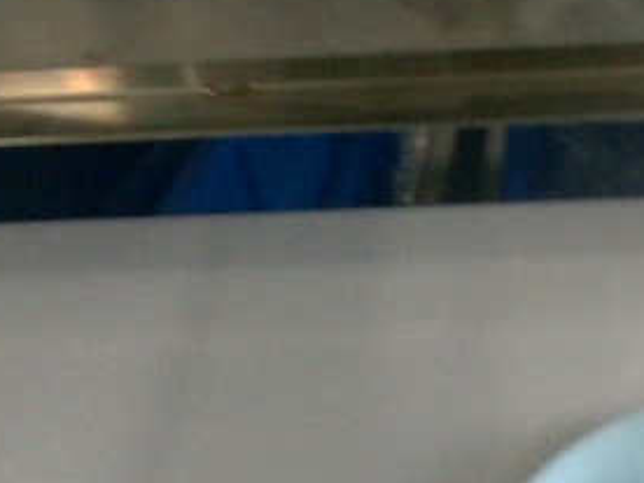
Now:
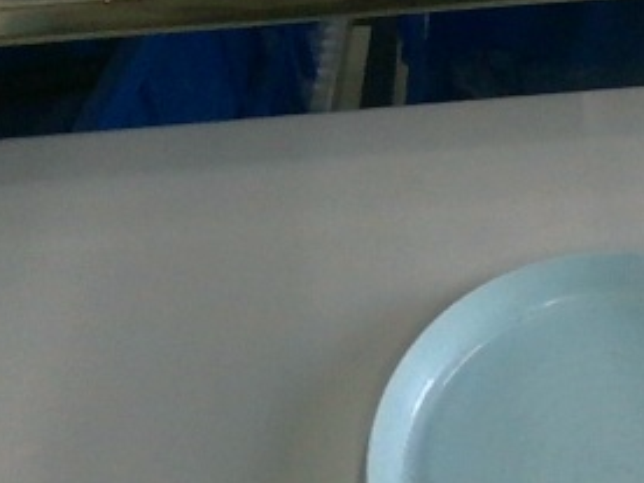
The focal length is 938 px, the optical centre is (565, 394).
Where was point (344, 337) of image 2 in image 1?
[438, 471]
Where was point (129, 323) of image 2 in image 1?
[209, 437]
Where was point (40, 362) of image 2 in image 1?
[113, 476]
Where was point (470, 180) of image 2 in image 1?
[583, 295]
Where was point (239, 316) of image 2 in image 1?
[325, 438]
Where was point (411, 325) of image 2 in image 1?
[513, 462]
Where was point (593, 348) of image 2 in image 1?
out of view
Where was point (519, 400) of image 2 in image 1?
out of view
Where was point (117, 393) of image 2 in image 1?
out of view
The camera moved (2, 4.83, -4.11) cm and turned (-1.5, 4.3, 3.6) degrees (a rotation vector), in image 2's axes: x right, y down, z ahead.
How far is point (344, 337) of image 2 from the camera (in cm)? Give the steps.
In image 1: (438, 471)
Lens distortion: small
With the camera's turn undone = (438, 471) rotated by (1.5, -4.3, -3.6) degrees = (370, 457)
Shift in y = 457 - 337 = 120 px
Pixels from centre = 457 - 394 = 63 px
Depth = (focal length × move down - pixels from centre × move ahead) / shift = (938 × 4.83 - 63 × (-4.11)) / 120 = (4530.54 - (-258.93)) / 120 = 4789.47 / 120 = 39.9 cm
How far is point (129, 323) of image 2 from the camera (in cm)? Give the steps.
In image 1: (209, 437)
Lens distortion: small
With the camera's turn undone = (209, 437) rotated by (1.5, -4.3, -3.6) degrees = (129, 439)
Shift in y = 439 - 323 = 116 px
Pixels from centre = 439 - 394 = 45 px
Depth = (focal length × move down - pixels from centre × move ahead) / shift = (938 × 4.83 - 45 × (-4.11)) / 116 = (4530.54 - (-184.95)) / 116 = 4715.49 / 116 = 40.7 cm
